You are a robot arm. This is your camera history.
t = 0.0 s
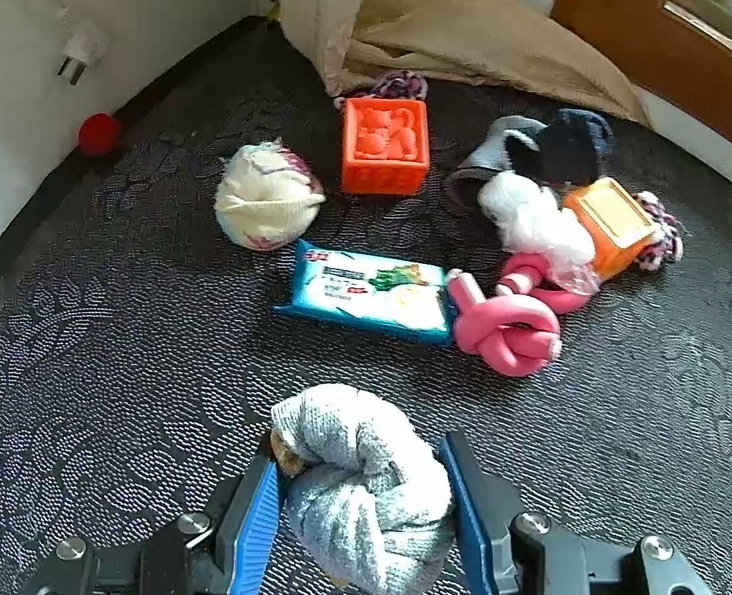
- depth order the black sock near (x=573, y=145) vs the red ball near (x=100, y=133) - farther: The red ball.
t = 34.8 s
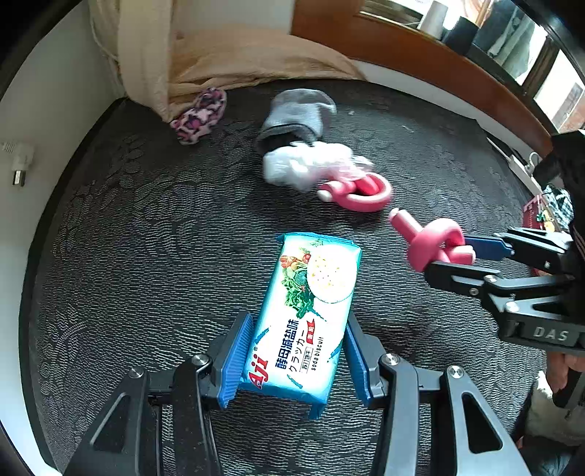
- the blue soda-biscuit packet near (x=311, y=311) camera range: 0.10 m.
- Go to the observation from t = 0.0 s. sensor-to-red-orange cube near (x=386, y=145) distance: 0.26 m.
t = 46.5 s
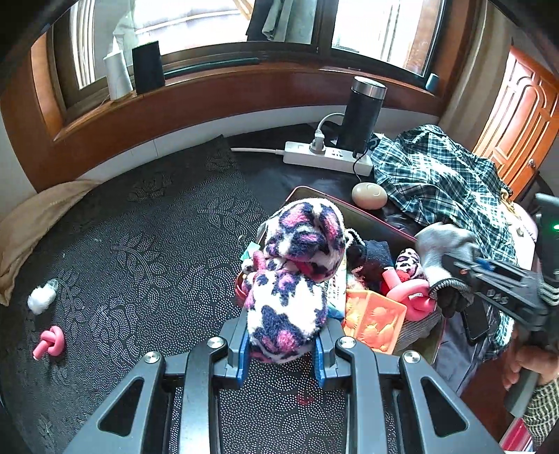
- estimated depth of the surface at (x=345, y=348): 0.08 m.
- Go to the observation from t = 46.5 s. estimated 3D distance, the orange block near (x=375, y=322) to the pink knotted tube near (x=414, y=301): 0.06 m.
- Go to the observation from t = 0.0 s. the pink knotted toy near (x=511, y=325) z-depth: 0.23 m.
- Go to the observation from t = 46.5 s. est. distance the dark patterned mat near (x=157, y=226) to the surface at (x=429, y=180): 0.54 m.
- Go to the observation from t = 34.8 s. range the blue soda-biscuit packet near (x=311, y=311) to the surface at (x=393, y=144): 0.29 m.
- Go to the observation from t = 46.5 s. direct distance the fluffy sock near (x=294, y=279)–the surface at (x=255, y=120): 0.48 m.
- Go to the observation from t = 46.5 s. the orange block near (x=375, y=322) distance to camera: 0.16 m.
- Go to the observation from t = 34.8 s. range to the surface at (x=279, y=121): 0.21 m.
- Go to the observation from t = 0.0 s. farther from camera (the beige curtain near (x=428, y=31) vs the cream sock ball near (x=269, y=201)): The beige curtain.
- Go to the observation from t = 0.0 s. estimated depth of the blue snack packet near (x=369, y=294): 0.23 m.
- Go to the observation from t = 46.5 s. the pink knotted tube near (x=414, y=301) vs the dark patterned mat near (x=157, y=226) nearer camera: The pink knotted tube.
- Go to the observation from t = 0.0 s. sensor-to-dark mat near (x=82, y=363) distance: 0.22 m.
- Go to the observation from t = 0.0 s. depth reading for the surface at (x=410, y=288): 0.24 m.
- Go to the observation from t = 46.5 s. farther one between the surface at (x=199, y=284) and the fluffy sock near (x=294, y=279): The surface at (x=199, y=284).
